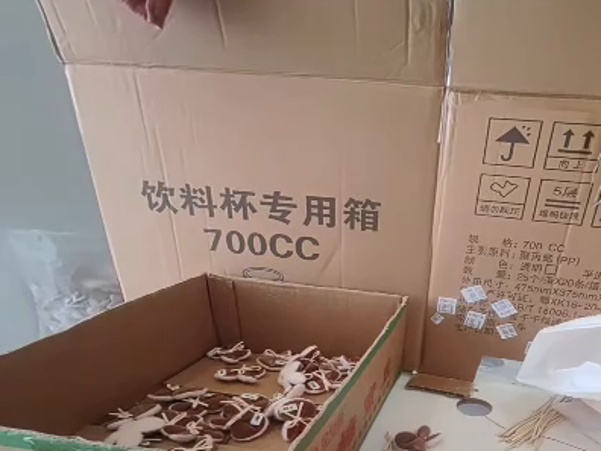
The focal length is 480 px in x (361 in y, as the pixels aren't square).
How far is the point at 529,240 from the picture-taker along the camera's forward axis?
57.8cm

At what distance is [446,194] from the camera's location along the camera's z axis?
62.3cm

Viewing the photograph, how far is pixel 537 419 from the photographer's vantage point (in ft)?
1.730

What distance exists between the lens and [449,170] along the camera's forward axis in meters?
0.614

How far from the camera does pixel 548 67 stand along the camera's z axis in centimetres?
53.3

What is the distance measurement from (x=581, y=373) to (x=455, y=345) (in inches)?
8.53

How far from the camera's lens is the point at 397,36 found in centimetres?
59.8

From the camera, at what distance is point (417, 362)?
687mm

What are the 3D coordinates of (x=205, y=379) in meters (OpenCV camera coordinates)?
(-0.133, 0.274, 0.673)

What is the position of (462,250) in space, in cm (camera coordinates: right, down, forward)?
(20.8, 3.6, 62.6)

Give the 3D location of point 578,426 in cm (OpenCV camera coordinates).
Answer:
(34.9, 33.4, 50.4)

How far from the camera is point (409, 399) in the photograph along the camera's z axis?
61.6 cm

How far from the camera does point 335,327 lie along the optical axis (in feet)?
2.262
